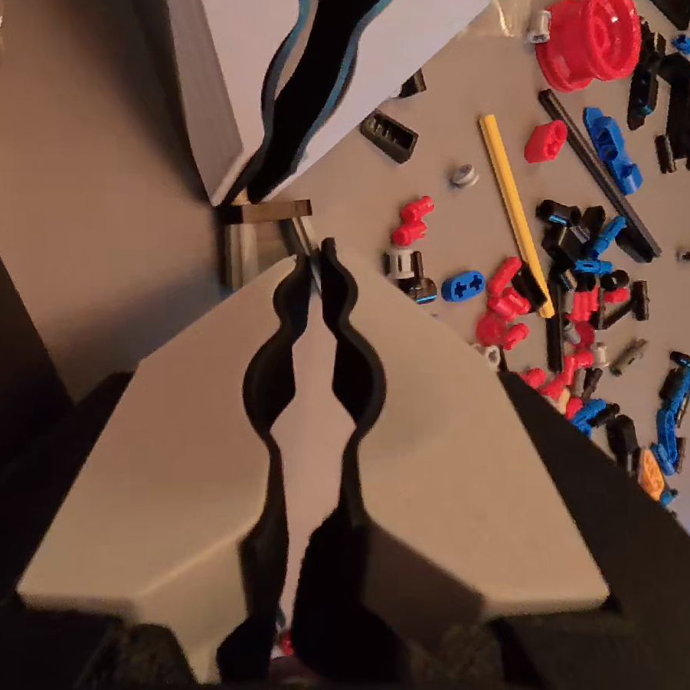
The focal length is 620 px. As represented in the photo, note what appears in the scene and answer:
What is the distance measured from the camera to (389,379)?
9.4cm

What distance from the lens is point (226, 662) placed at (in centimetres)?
14.5

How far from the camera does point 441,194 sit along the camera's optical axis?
0.607ft

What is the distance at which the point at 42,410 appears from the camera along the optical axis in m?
0.110

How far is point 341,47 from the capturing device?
109mm

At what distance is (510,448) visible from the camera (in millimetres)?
84

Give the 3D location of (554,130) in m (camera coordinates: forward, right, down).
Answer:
(0.207, 0.070, -0.073)

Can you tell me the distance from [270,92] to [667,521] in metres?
0.091

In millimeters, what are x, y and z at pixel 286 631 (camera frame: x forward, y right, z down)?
(161, -15, 72)

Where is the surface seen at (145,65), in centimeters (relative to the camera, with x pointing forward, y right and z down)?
(12.7, -4.3, -6.0)

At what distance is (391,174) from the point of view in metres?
0.172

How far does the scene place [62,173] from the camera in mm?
119

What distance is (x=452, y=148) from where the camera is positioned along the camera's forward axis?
0.612 feet

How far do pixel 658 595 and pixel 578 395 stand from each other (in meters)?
0.171
